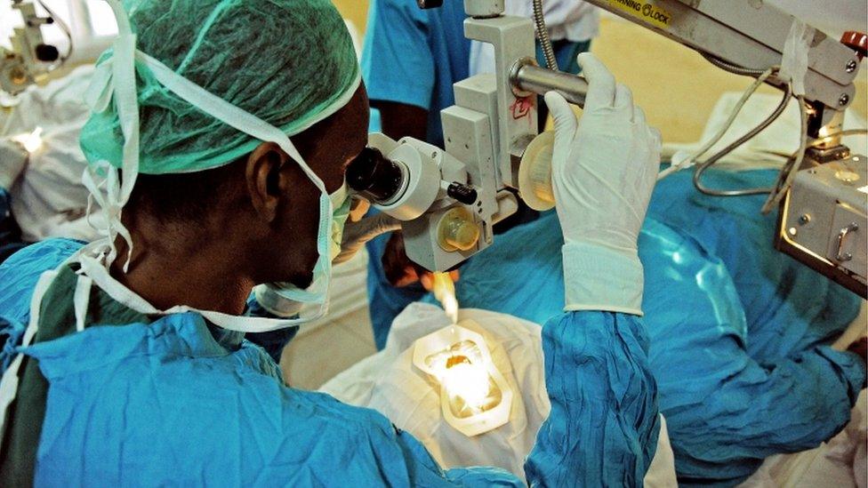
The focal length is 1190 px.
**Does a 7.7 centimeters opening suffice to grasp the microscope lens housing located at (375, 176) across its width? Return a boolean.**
True

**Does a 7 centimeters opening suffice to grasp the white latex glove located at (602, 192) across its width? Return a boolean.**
False

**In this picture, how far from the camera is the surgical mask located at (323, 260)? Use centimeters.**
113 centimeters

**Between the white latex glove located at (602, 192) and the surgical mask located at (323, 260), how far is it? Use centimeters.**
27 centimeters

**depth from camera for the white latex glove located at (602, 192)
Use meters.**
1.14 meters

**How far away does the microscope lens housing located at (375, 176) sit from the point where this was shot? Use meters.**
1.15 meters

